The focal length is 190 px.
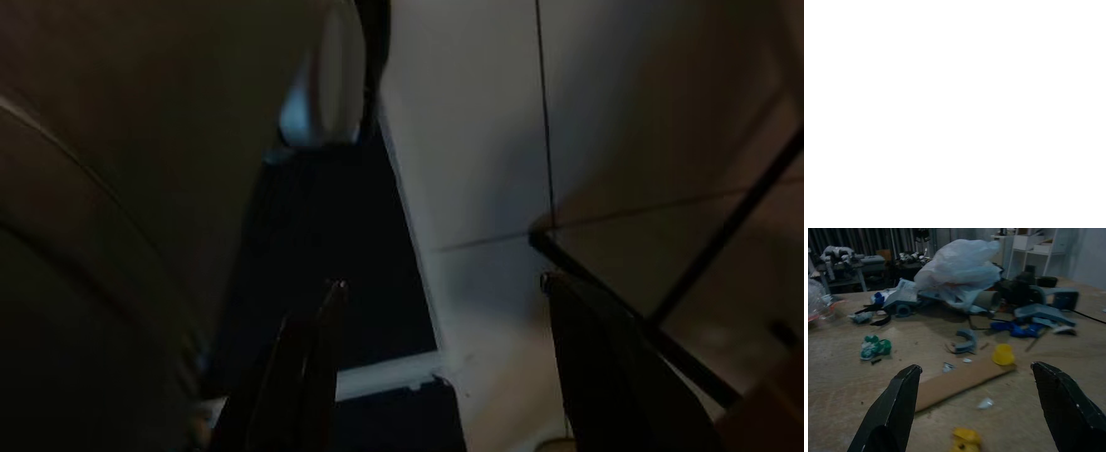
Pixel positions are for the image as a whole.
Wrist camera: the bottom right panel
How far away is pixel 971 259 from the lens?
0.395 m

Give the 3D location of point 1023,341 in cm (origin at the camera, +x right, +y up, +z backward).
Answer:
(11.8, -0.4, -33.8)

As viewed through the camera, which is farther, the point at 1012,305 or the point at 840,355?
the point at 1012,305

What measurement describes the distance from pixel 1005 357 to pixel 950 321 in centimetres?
17.3

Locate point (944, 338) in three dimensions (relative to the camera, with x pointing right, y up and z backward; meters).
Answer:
(-0.021, 0.002, -0.346)

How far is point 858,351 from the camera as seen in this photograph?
11.99 inches

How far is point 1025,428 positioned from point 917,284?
372mm

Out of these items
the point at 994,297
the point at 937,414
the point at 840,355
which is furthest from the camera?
the point at 994,297

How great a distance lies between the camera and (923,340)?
339 millimetres

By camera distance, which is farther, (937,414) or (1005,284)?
(1005,284)

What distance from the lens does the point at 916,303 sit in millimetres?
429

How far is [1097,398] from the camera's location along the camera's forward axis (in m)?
0.222

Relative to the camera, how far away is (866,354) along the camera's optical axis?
0.292 m

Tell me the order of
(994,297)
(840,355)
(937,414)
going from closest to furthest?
(937,414) < (840,355) < (994,297)

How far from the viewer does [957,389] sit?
23.0 cm

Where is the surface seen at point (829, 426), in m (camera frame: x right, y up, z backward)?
(-0.126, -0.086, -0.191)

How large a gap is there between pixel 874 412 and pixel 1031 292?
16.25 inches

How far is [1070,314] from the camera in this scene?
444mm

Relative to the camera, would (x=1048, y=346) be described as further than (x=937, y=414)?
Yes

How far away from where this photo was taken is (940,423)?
0.192 meters

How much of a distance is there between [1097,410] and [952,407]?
16.1 centimetres

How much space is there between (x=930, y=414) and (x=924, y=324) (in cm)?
23.3

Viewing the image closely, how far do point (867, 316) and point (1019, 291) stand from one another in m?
0.335
